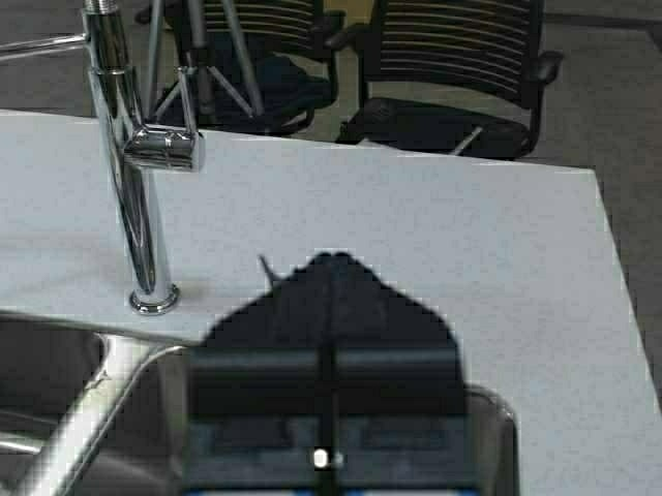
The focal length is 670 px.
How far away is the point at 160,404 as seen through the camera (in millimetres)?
604

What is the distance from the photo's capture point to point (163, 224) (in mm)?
757

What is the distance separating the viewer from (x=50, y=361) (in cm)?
61.4

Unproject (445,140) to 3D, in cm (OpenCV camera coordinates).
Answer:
(22.5, -24.6, 179.8)

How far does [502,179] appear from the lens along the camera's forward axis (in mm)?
891

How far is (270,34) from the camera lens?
6.844 feet

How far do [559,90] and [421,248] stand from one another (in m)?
3.104

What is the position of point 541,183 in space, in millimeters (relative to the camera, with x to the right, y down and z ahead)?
(238, -63, 884)

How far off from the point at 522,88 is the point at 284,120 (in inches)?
27.61

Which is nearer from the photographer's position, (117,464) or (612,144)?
(117,464)

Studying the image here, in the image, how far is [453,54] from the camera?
1.808 meters

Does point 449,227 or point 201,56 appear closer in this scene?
point 449,227

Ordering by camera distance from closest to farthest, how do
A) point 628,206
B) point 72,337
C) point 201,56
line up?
1. point 72,337
2. point 201,56
3. point 628,206

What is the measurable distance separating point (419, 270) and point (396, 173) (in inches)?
9.07

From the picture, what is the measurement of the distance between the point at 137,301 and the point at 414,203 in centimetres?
35.6

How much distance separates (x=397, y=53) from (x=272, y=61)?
1.545 ft

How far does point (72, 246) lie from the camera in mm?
708

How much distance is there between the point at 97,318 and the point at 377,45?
141.0 cm

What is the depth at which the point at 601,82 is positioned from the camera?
12.085ft

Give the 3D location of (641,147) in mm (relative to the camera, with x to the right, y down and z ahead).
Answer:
(1280, -384, 3043)

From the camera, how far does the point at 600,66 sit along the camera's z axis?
3.847m

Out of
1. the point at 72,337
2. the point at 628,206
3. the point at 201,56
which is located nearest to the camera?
the point at 72,337

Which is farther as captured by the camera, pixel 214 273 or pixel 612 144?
pixel 612 144
